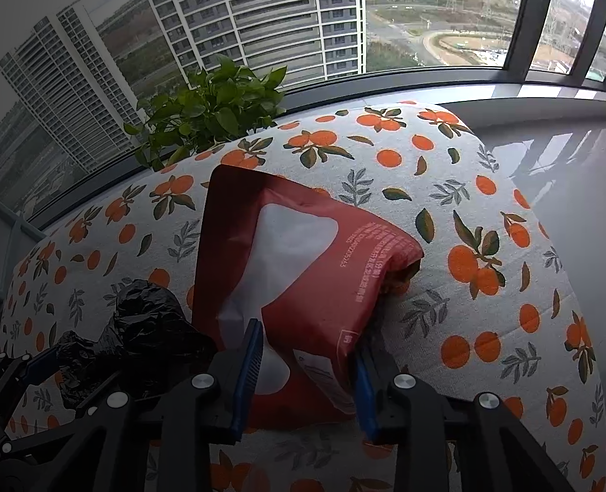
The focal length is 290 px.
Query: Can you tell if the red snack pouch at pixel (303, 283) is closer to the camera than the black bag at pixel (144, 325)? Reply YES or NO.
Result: YES
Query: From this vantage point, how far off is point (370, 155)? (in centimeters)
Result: Maybe 22.3 centimeters.
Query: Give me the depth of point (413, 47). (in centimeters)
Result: Around 97.6 centimeters.
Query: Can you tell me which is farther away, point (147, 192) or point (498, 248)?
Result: Point (147, 192) is further away.
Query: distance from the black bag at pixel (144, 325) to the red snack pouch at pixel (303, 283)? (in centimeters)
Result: 10.0 centimeters or so.
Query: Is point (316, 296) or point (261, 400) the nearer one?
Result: It looks like point (316, 296) is nearer.
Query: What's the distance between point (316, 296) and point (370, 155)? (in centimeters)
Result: Approximately 15.8 centimeters.
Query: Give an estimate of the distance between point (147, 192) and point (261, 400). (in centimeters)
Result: About 21.8 centimeters.
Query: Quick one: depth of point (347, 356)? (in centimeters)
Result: Roughly 8.9 centimeters.
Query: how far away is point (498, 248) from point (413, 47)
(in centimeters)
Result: Roughly 123.7 centimeters in a straight line.
